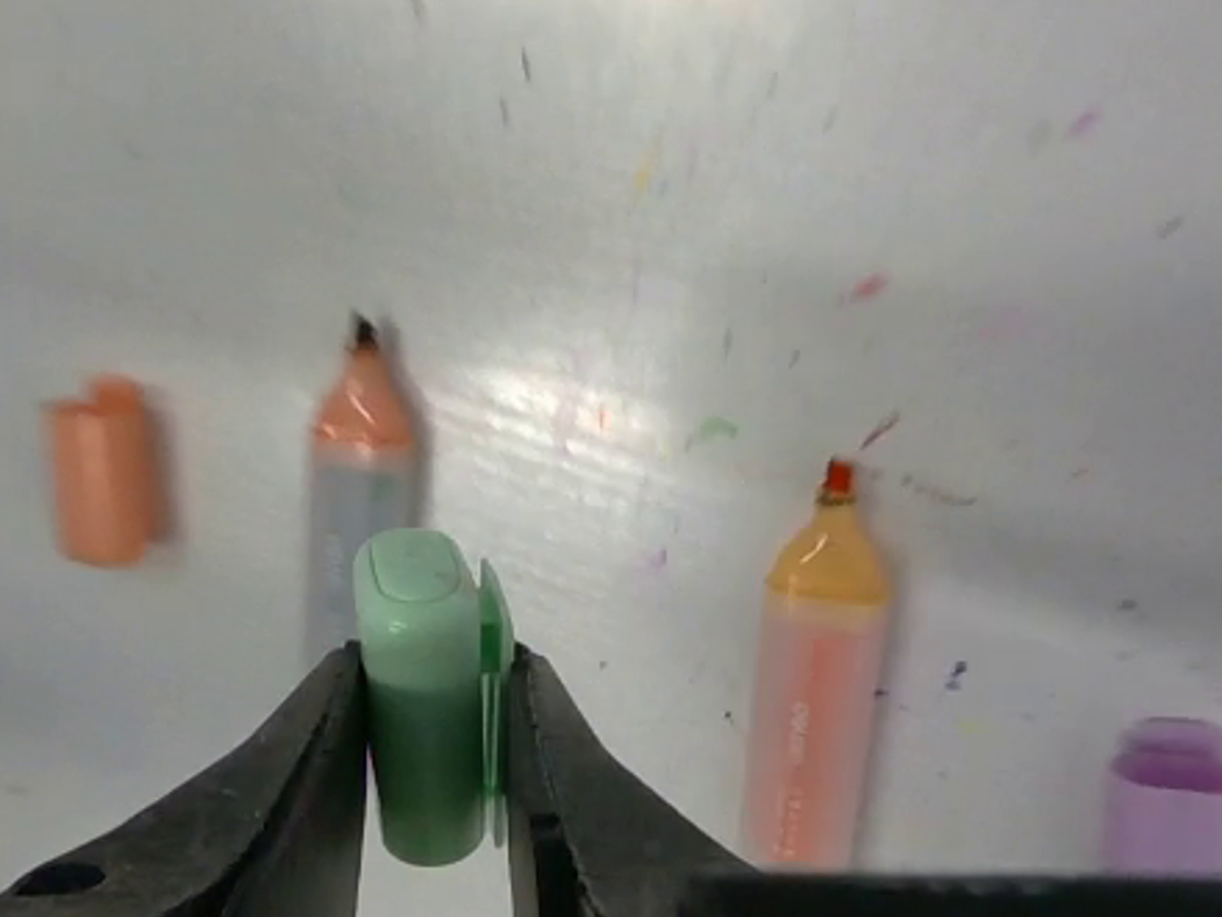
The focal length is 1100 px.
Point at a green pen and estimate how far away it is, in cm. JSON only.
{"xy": [434, 632], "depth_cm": 13.4}
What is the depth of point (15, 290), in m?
0.272
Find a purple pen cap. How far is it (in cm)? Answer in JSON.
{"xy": [1181, 815], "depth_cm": 19.5}
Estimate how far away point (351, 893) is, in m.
0.134
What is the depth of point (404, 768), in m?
0.143
